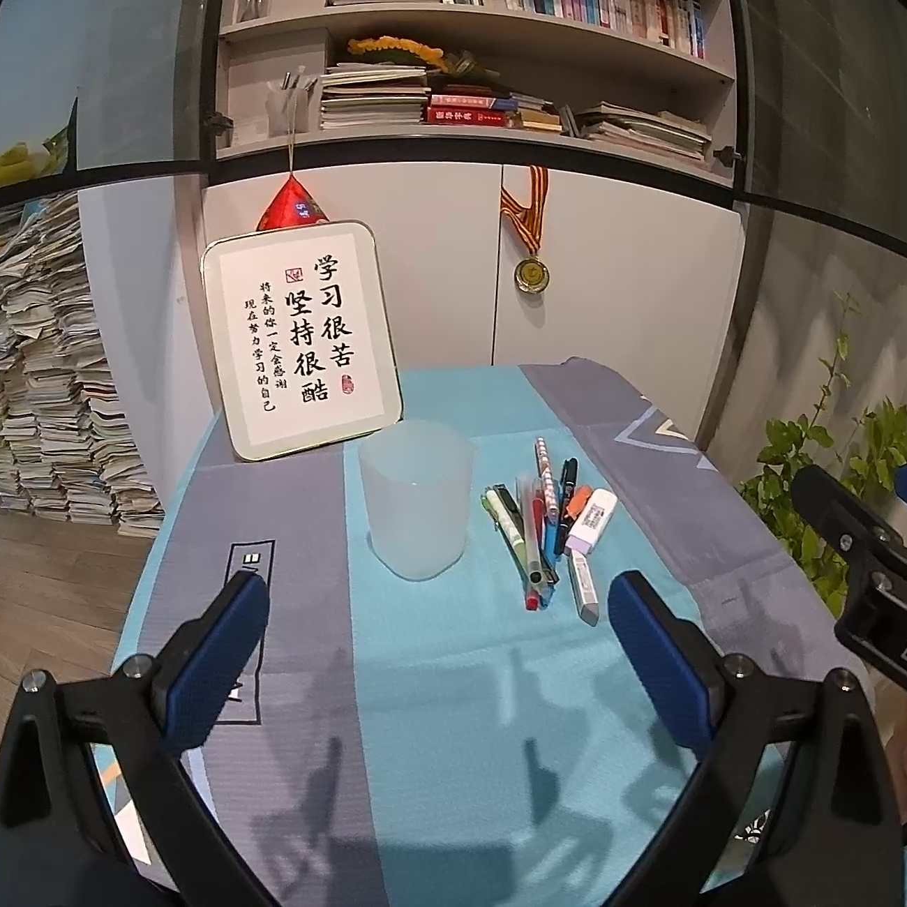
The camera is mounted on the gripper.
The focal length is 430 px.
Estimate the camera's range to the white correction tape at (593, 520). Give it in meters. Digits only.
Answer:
0.337
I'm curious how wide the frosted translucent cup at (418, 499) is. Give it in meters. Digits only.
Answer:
0.071
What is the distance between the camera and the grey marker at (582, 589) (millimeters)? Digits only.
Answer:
280
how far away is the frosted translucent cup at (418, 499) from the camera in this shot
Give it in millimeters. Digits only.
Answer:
259
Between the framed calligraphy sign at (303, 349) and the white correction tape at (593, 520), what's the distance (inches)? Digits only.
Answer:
12.8
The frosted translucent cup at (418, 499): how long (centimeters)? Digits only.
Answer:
11.6
